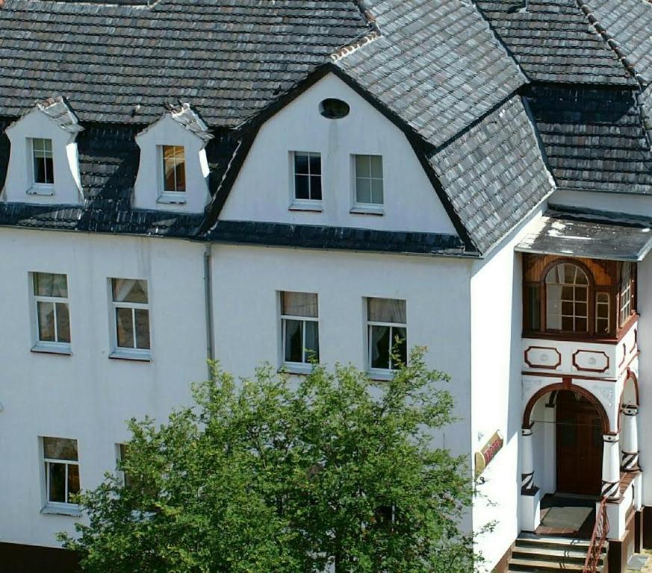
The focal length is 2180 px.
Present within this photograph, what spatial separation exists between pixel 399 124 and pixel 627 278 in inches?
323

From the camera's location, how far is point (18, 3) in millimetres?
52625

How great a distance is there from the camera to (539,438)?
5303 cm

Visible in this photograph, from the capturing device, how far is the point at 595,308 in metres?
50.0

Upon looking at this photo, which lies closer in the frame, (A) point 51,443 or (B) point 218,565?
(B) point 218,565

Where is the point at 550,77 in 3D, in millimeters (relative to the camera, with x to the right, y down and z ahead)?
(5286, -4942, 51312)

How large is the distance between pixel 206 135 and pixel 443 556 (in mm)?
11625

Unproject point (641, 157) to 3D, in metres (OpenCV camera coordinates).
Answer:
(7.31, -2.98, 50.31)

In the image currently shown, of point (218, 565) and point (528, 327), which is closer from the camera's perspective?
point (218, 565)

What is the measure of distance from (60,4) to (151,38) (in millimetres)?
2818

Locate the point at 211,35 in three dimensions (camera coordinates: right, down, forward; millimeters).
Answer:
(-2660, -5849, 50625)

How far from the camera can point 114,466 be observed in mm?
50906

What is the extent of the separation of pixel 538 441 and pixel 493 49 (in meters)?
9.58

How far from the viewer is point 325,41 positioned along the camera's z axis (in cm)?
4922

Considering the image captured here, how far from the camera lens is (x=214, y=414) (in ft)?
140

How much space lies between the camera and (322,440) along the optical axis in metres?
42.2

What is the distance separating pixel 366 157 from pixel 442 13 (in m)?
6.40

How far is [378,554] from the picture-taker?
42.0 metres

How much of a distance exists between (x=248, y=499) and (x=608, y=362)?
40.9ft

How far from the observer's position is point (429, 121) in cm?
4666
